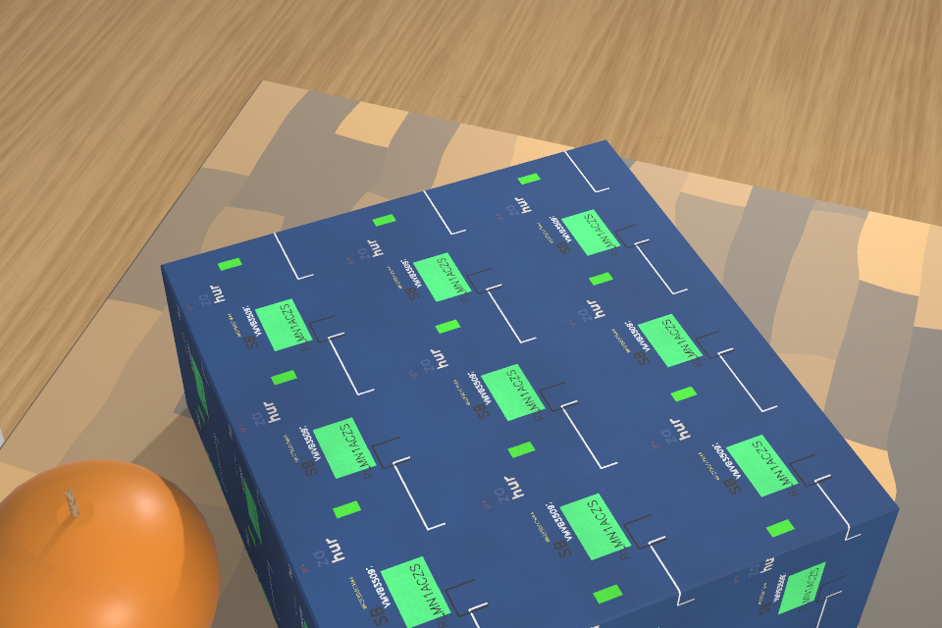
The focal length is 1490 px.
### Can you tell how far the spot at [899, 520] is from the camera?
0.55 m.

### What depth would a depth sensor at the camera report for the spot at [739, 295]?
0.63 m.

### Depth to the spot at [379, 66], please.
1.96 m.

